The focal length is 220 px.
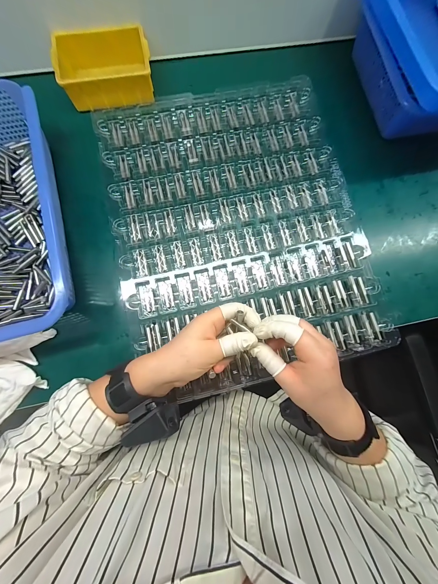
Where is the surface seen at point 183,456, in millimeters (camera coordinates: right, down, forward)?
(-44, 205, 268)

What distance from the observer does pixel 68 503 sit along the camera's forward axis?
0.691ft

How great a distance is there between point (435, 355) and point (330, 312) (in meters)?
1.032

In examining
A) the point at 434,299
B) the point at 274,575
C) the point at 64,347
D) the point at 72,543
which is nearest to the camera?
the point at 274,575

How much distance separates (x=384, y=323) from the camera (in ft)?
1.090

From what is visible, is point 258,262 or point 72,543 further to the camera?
point 258,262

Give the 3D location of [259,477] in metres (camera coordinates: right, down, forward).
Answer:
(0.047, 0.214, 0.249)

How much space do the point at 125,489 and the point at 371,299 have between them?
40.7 centimetres

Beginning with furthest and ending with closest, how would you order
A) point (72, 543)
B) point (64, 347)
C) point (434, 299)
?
point (434, 299), point (64, 347), point (72, 543)

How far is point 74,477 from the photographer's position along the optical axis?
0.775ft

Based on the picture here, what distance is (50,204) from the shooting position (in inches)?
10.69

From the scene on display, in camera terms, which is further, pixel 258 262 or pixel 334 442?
pixel 258 262

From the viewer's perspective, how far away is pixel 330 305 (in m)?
0.340

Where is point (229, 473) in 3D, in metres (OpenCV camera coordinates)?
(0.013, 0.212, 0.252)

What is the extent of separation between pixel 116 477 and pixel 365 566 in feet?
0.775

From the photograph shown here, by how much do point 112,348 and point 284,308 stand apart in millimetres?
269

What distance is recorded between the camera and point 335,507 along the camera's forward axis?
22.1 centimetres

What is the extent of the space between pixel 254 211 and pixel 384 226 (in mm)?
234

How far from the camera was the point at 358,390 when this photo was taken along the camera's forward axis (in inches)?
27.61

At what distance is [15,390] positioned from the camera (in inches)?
11.81

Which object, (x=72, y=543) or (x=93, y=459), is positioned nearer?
(x=72, y=543)

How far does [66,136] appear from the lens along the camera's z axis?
385 mm
